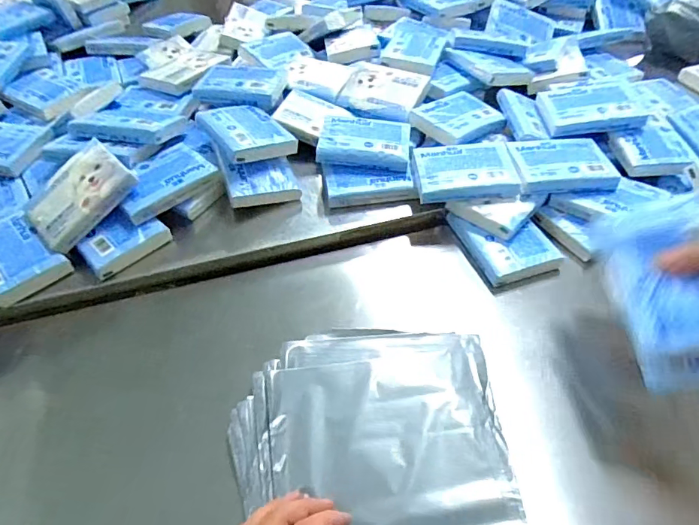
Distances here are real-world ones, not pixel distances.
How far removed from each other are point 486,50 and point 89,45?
65.5 centimetres

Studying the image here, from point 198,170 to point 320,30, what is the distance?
390 millimetres

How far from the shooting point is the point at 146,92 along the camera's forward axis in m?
0.66

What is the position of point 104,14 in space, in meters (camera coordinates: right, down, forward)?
(-0.451, -0.456, 0.842)

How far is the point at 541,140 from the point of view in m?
0.58

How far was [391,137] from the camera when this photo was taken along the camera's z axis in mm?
580

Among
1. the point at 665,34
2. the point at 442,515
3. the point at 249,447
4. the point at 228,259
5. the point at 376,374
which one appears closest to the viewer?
the point at 442,515

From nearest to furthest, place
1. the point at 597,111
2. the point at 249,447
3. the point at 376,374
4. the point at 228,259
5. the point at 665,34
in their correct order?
the point at 249,447, the point at 376,374, the point at 228,259, the point at 597,111, the point at 665,34

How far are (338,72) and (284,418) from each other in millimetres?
521

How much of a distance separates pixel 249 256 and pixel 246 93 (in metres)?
0.24

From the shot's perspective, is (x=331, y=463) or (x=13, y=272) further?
(x=13, y=272)

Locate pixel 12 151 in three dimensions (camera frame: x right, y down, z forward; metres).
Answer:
(-0.427, -0.140, 0.579)

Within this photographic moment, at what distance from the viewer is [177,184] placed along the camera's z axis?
0.53m

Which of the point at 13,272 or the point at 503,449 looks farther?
the point at 13,272

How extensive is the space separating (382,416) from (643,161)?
17.76 inches

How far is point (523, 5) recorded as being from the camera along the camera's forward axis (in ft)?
2.59

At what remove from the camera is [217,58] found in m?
0.69

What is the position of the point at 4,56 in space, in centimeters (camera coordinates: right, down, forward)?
(-51.1, -30.4, 67.7)

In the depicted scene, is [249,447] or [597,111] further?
[597,111]

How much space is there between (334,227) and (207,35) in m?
0.51

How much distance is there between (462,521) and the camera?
0.35 m

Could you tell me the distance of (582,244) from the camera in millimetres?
520

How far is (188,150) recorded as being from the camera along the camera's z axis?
1.882 feet
